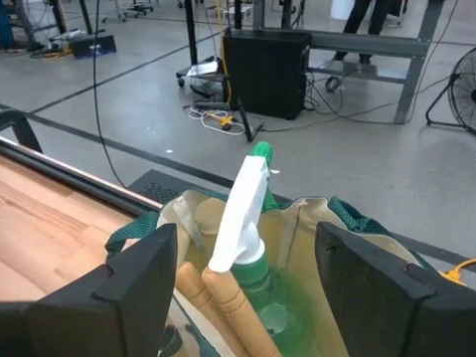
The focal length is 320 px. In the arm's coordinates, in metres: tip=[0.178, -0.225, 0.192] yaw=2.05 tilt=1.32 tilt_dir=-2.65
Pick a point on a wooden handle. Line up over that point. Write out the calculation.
Wooden handle: pixel (228, 294)
Going straight down, the gripper lands: below the picture
Error right in the picture: about -0.009 m
Error up in the picture: about 0.023 m
Picture right, in the arm's axes = (cos(yaw), sin(yaw)) = (cos(2.05), sin(2.05)) = (-0.461, 0.887)
Picture up, in the arm's axes = (-sin(yaw), cos(yaw)) = (-0.887, -0.461)
Move = error right * picture right + error up * picture up = -0.009 * (-0.461, 0.887) + 0.023 * (-0.887, -0.461) = (-0.016, -0.019) m
Target = tip + move = (0.178, -0.225) + (-0.016, -0.019) = (0.162, -0.244) m
Length of the move = sqrt((-0.016)^2 + (-0.019)^2) = 0.025 m
Already lined up (within 0.02 m)? 0.025 >= 0.02, so no
